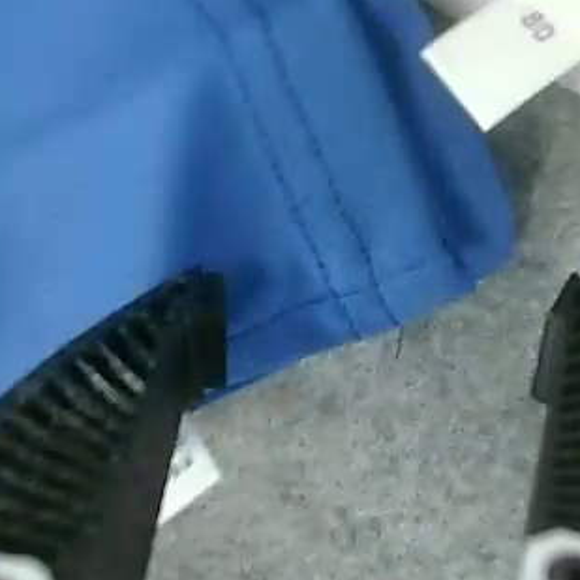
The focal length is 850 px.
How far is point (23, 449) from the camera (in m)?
0.093
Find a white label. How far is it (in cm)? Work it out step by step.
Location: (509, 53)
Opposite edges: (451, 92), (551, 19)
Size in the image = √((551 − 451)² + (92 − 19)²) = 124 px
True size ≈ 1.8 cm
Distance = focal length × true size / size in the image = 850 × 1.8 / 124 = 12.3 cm
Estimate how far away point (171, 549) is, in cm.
17.4
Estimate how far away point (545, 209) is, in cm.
13.7
